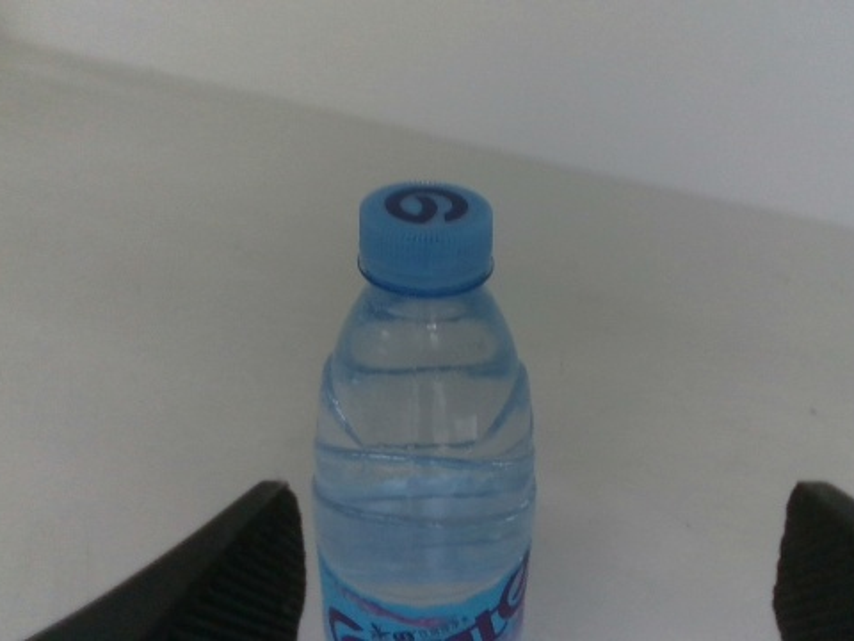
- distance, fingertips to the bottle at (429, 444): 7.9 centimeters.
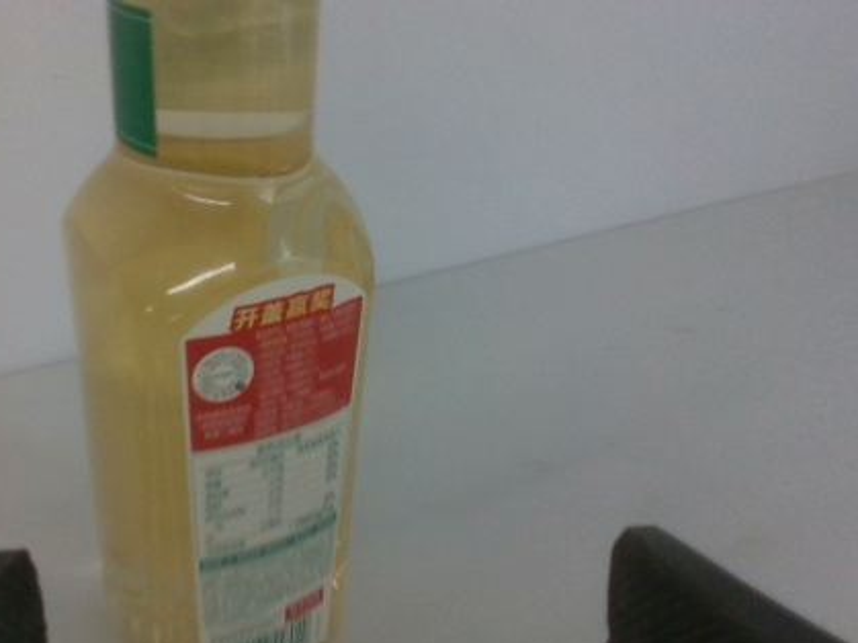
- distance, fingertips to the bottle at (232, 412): 8.0 centimeters.
